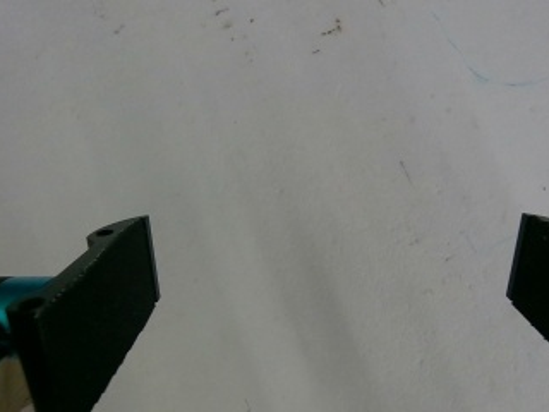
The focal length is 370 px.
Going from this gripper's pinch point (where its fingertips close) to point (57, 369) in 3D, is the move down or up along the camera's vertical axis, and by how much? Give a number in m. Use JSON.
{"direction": "down", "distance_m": 0.020}

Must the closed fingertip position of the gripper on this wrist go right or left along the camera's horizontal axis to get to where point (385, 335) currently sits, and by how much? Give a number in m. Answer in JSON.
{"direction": "right", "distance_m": 0.046}

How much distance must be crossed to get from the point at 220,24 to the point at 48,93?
0.112m

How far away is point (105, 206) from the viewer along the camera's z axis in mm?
218

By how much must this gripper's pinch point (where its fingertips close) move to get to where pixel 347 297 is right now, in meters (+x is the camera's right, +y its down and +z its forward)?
(0.026, 0.044, 0.090)

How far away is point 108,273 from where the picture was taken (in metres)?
0.078

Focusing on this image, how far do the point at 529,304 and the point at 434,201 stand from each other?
12.5 centimetres

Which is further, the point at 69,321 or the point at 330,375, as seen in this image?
the point at 330,375

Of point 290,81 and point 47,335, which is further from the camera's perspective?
point 290,81

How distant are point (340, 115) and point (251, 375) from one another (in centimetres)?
15.3

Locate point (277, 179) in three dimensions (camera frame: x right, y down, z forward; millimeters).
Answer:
(2, -15, 213)

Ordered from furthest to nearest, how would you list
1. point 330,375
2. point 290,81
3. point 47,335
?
1. point 290,81
2. point 330,375
3. point 47,335

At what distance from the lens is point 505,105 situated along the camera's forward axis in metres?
0.210

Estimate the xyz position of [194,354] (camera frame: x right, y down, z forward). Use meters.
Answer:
(-0.043, 0.080, 0.203)

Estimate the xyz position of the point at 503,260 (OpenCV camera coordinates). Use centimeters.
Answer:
(12.6, 3.0, 19.9)

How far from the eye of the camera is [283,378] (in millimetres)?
198

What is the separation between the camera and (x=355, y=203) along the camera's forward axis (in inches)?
8.20

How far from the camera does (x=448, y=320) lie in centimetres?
19.6

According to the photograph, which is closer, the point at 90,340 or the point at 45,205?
the point at 90,340

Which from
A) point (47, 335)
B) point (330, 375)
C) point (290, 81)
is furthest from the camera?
point (290, 81)

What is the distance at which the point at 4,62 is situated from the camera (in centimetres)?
23.7

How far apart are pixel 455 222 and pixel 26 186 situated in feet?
0.812

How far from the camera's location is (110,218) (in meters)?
0.217

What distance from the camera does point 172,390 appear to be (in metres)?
0.201

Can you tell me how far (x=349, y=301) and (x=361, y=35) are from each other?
0.157 metres

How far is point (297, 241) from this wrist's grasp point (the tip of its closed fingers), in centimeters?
9.7

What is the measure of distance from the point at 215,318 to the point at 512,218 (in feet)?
0.569
